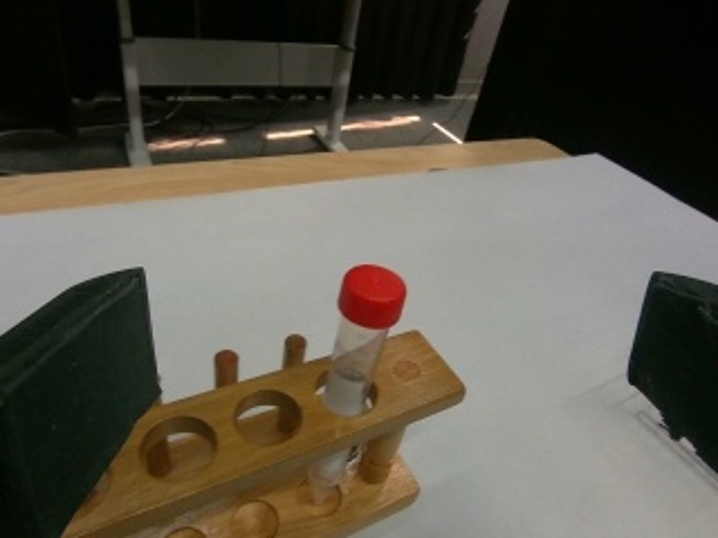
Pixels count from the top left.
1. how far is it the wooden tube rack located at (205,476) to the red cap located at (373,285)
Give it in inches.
3.0
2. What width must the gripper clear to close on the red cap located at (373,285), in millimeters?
19
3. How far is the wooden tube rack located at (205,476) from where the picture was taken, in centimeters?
14.4
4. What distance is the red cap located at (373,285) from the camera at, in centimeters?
15.3
